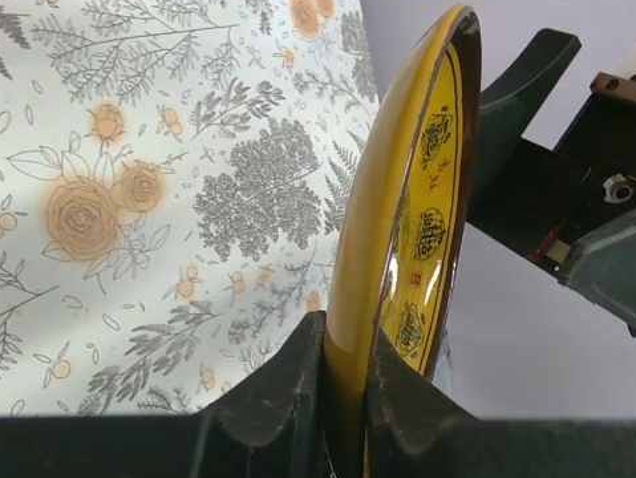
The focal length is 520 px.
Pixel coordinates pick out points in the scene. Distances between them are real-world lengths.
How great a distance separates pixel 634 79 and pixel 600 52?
0.981 ft

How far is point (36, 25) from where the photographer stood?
26.5 centimetres

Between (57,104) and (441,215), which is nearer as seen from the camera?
(441,215)

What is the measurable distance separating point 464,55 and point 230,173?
230mm

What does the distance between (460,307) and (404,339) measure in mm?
471

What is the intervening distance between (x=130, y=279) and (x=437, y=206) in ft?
0.591

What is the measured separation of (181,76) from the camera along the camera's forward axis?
340mm

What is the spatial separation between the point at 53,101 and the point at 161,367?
0.509 feet

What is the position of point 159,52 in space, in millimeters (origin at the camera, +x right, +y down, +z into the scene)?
(-96, -113, 327)

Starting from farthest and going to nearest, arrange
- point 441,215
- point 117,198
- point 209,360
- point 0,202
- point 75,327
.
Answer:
point 209,360, point 117,198, point 75,327, point 0,202, point 441,215

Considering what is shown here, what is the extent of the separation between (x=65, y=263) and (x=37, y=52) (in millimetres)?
104

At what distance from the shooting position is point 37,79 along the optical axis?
0.264 m

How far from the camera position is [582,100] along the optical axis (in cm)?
50.9

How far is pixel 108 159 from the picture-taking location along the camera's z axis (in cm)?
29.2

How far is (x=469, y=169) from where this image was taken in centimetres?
21.7

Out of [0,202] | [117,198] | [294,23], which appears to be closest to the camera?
[0,202]

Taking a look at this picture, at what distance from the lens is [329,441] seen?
11.3 cm

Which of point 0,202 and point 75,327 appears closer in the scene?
point 0,202

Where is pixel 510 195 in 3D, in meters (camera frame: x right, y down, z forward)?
(0.092, -0.021, 0.245)

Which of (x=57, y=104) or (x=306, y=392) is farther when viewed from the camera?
(x=57, y=104)

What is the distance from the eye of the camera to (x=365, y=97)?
0.542 metres

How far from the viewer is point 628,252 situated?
15.0 cm

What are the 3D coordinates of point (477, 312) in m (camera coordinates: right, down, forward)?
(0.201, 0.093, 0.643)
